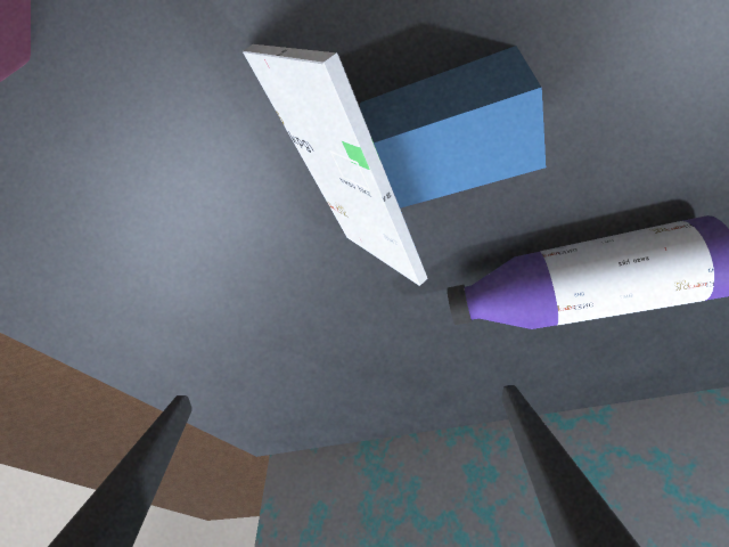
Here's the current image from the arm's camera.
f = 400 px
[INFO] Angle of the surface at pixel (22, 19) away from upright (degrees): 0
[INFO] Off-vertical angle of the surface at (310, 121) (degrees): 40
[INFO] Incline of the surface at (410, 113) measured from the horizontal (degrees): 90
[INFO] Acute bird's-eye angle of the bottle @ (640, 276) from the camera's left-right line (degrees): 20
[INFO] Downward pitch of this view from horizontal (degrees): 41
